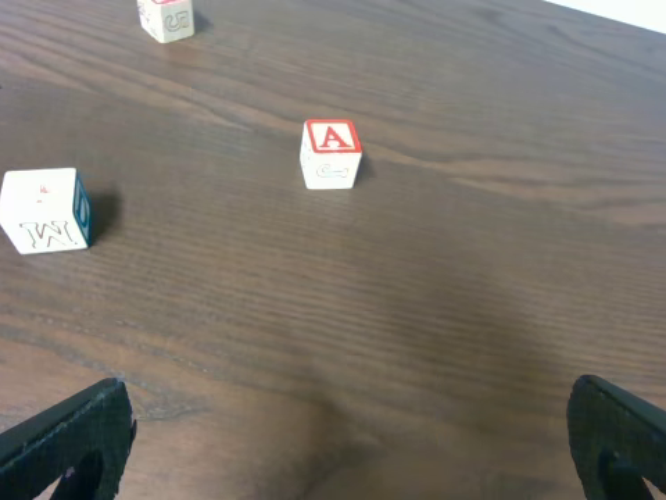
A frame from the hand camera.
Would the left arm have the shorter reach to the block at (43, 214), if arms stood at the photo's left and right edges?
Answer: Yes.
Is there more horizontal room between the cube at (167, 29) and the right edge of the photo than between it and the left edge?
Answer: Yes.
